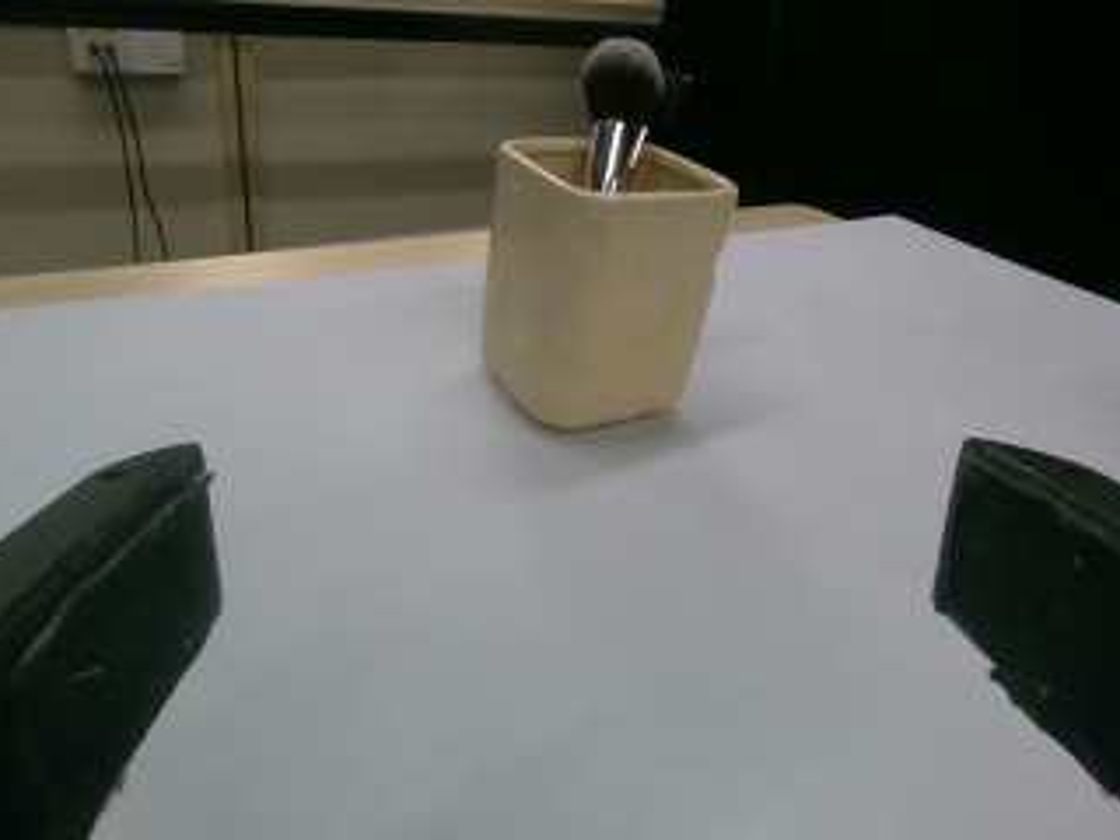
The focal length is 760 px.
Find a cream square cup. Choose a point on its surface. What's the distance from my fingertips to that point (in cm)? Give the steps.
Where the fingertips would meet: pixel (566, 470), depth ≈ 11.4 cm
Cream square cup: pixel (607, 285), depth ≈ 29.4 cm
Ahead = object depth - fingertip depth = 29.4 - 11.4 = 18.0 cm
Right of the fingertips ≈ 3.1 cm
Down from the fingertips ≈ -6.0 cm
Distance = sqrt(ahead^2 + right^2 + down^2) = sqrt(18.0^2 + 3.1^2 + (-6.0)^2) = 19.2 cm
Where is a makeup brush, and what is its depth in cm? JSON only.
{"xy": [617, 106], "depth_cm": 33.0}
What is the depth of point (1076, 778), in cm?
21.8
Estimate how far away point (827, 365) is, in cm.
42.4
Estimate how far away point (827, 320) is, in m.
0.477
